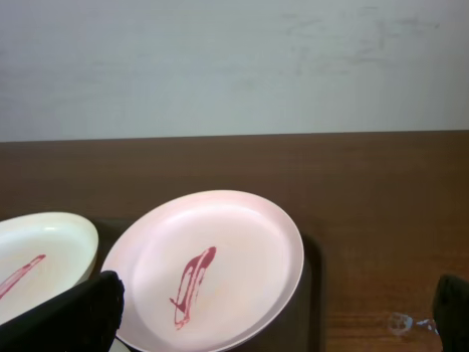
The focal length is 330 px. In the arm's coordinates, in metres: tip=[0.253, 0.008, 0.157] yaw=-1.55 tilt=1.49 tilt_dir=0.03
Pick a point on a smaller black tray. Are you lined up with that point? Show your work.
Smaller black tray: pixel (293, 333)
Going straight down, the gripper lands: below the picture
Gap right in the picture ≈ 0.004 m
Gap up in the picture ≈ 0.101 m
Picture right, in the arm's axes = (cos(yaw), sin(yaw)) = (cos(-1.55), sin(-1.55)) = (0.021, -1.000)
Picture up, in the arm's axes = (-sin(yaw), cos(yaw)) = (1.000, 0.021)
Move = gap right * picture right + gap up * picture up = 0.004 * (0.021, -1.000) + 0.101 * (1.000, 0.021) = (0.101, -0.002) m
Target = tip + move = (0.253, 0.008) + (0.101, -0.002) = (0.354, 0.006) m
Distance to move = sqrt(0.101^2 + (-0.002)^2) = 0.101 m
Lined up (within 0.02 m)? 0.101 >= 0.02, so no
